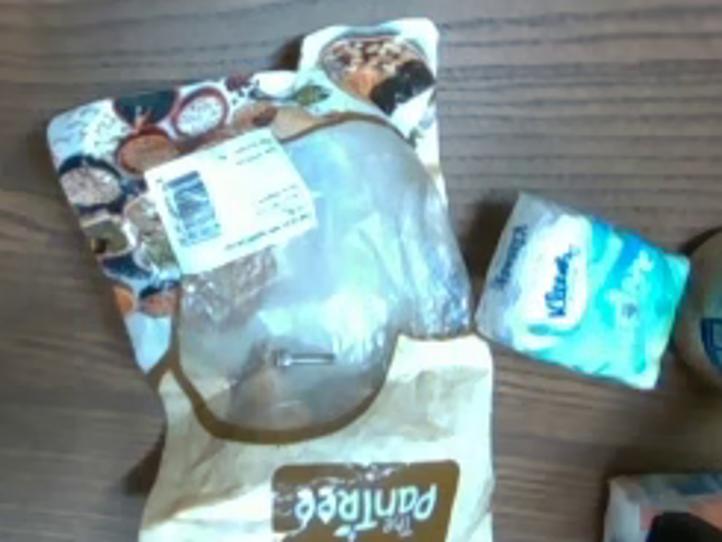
is the camera less than 200 mm away from the point at [375, 195]
1. No
2. Yes

1

ok so the point at [95, 154] and the point at [119, 39], which one is further away from the camera in this shot
1. the point at [119, 39]
2. the point at [95, 154]

1

hey which is further back, the point at [95, 69] or the point at [629, 139]
1. the point at [95, 69]
2. the point at [629, 139]

2

what depth is the point at [549, 281] at
1. 348 mm
2. 167 mm

1

What's the z-distance of the point at [552, 275] from the camera?
1. 146 mm
2. 349 mm
3. 225 mm
4. 540 mm

2

